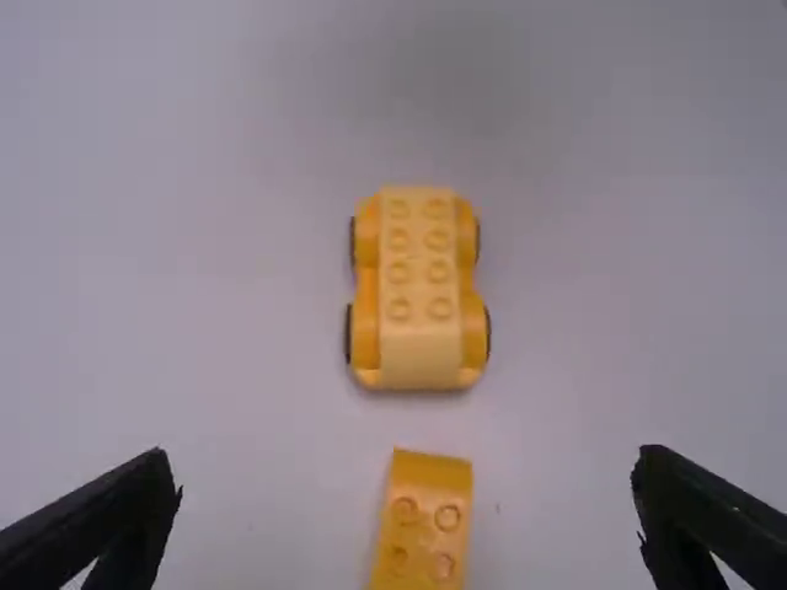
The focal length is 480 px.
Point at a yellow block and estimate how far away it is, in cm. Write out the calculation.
Pixel: (424, 529)
Opposite edges: (381, 519), (468, 532)
Size in the image = sqrt((468 - 381)^2 + (532 - 519)^2) = 88 px
True size: about 3.2 cm
Distance from the camera = focal length * true size / size in the image = 480 * 3.2 / 88 = 17.5 cm
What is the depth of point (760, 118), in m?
0.295
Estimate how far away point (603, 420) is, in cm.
21.0
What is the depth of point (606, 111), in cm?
29.4
